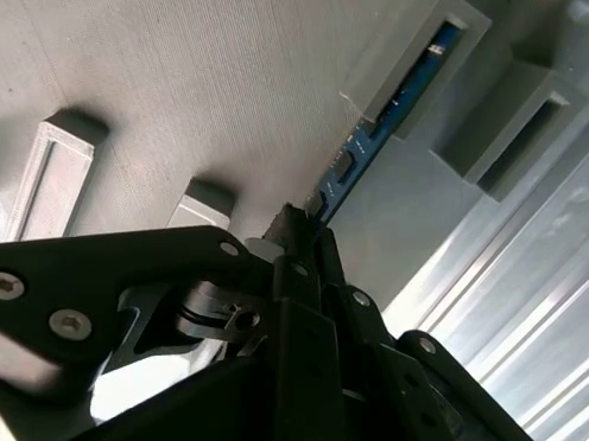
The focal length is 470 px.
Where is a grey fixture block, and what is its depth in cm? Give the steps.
Location: (531, 106)
Edge pixels: (483, 102), (542, 154)
Apparent span = sqrt((542 - 483)**2 + (154 - 102)**2) = 79 px
Actual span ~ 2.3 cm
Distance = focal length * actual span / apparent span = 470 * 2.3 / 79 = 13.7 cm
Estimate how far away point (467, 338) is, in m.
0.201
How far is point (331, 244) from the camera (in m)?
0.147
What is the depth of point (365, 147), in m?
0.136
